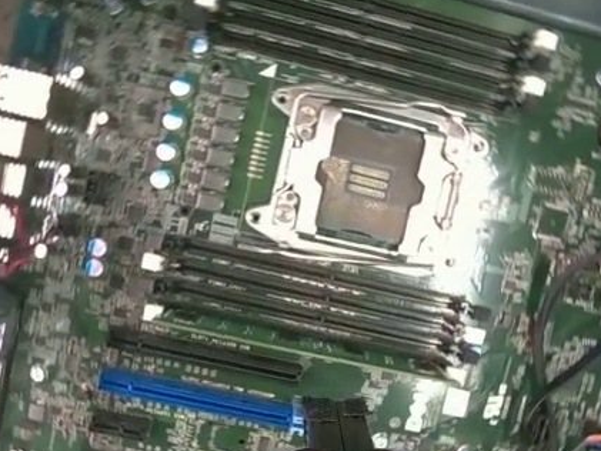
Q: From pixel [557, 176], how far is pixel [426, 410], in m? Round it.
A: About 0.13 meters.
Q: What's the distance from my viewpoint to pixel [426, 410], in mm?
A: About 268 millimeters.
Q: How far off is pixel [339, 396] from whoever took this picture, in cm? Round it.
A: About 27 centimeters.
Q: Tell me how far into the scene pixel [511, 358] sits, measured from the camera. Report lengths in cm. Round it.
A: About 27 centimeters.
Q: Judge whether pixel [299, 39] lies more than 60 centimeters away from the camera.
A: No.
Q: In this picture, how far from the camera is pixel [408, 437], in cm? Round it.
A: About 27 centimeters.
